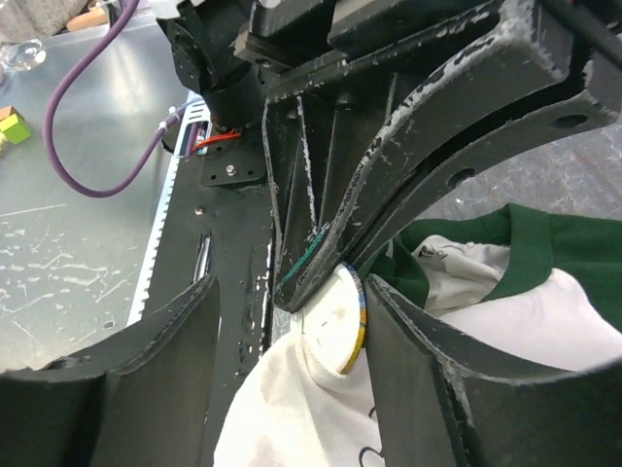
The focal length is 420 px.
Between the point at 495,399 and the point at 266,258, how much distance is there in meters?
0.327

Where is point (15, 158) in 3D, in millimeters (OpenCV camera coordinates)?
(-388, -99, 532)

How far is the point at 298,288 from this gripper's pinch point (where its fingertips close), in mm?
4

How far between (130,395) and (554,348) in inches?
10.44

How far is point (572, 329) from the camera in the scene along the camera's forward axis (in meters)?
0.264

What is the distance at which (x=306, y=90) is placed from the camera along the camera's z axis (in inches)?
5.38

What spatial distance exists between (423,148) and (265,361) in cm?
9.9

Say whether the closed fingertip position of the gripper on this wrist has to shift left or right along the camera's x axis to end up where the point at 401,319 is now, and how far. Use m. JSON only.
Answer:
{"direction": "right", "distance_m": 0.029}

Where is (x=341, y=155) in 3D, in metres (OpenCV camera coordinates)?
(0.010, -0.026, 0.141)

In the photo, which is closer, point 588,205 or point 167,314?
point 167,314

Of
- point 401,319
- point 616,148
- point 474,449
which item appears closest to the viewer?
point 474,449

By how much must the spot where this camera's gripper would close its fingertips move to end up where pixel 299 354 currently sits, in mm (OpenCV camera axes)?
(3, 26, 1)

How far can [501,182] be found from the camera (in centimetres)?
36.6

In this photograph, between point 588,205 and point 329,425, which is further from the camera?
point 588,205

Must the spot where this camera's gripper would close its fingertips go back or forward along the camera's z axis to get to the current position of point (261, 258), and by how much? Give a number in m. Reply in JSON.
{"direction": "forward", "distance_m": 0.224}

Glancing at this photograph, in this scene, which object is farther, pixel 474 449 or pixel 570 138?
pixel 570 138

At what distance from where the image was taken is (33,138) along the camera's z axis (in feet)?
1.794

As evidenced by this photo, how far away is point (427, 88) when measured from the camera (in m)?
0.097

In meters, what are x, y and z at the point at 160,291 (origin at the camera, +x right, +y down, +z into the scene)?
(-0.136, 0.052, 0.373)

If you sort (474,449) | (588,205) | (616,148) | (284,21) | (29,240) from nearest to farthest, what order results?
(474,449) < (284,21) < (588,205) < (616,148) < (29,240)

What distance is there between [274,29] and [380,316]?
9.6 cm

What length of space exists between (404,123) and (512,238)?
23.6 centimetres

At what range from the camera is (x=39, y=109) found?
0.584 m

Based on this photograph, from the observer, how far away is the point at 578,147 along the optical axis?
1.215ft

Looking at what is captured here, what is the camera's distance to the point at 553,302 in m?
0.271

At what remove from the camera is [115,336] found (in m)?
0.090

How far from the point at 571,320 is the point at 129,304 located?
0.344 m
